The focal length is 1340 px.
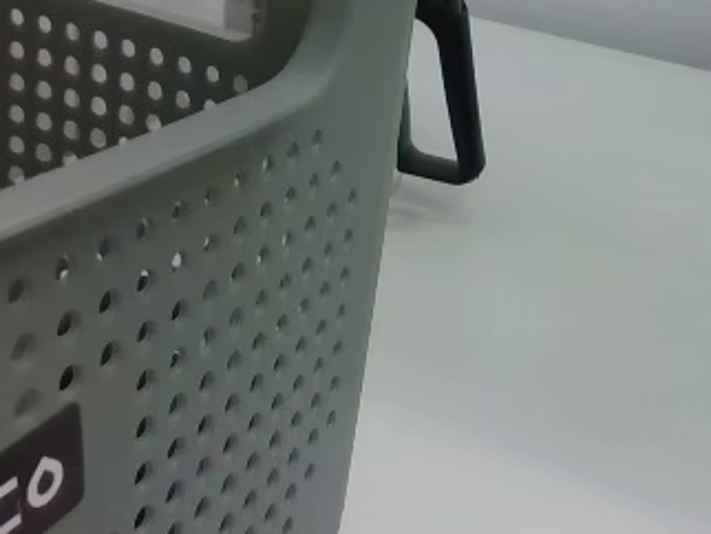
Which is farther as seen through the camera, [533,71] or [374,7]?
[533,71]

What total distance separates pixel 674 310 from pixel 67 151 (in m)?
0.258

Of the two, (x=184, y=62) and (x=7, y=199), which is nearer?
(x=7, y=199)

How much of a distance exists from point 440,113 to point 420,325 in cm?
23.3

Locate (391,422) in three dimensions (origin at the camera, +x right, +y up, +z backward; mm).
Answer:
(12, -52, -453)

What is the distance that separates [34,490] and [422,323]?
29.8cm

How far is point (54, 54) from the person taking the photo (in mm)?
419

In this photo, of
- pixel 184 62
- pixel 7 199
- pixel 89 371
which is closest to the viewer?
pixel 7 199

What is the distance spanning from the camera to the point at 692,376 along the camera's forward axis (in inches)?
19.68

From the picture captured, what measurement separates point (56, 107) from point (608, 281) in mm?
253

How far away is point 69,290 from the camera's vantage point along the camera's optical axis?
0.727 feet

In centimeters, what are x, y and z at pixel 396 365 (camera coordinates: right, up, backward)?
(1.5, -3.6, -48.9)

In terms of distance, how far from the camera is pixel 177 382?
0.264 meters

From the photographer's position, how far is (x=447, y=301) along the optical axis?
1.768ft

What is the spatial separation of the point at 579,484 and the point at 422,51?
449 mm

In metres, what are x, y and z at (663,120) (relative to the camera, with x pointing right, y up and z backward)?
(0.181, 0.087, -0.781)

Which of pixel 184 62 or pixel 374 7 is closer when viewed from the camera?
pixel 374 7

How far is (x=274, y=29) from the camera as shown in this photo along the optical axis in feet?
1.247

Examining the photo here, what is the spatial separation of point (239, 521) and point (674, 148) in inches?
19.13

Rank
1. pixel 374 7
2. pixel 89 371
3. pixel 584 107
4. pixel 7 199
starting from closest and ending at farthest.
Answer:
pixel 7 199, pixel 89 371, pixel 374 7, pixel 584 107

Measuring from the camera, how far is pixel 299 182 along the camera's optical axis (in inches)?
11.29

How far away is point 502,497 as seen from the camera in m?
0.419

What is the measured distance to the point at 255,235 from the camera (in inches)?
10.81
